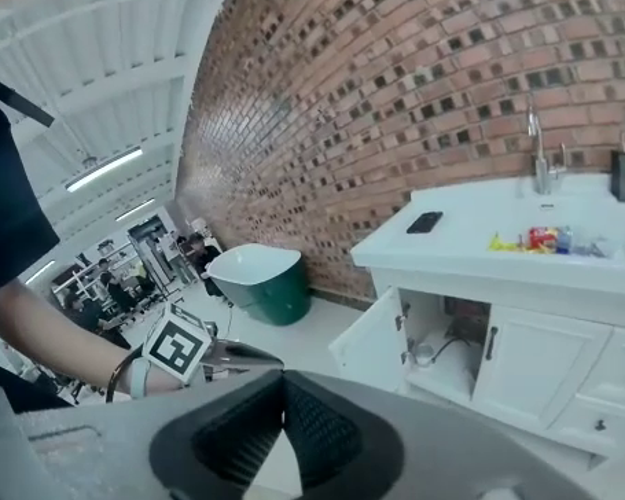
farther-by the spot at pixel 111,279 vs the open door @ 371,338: 3.40 metres
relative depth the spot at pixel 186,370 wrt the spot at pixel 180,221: -5.35 metres
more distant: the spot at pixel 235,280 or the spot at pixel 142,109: the spot at pixel 142,109
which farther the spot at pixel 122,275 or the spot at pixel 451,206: the spot at pixel 122,275
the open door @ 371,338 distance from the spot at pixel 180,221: 6.62 metres
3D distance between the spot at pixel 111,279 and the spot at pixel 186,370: 6.40 metres
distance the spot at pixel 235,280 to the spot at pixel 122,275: 5.02 metres
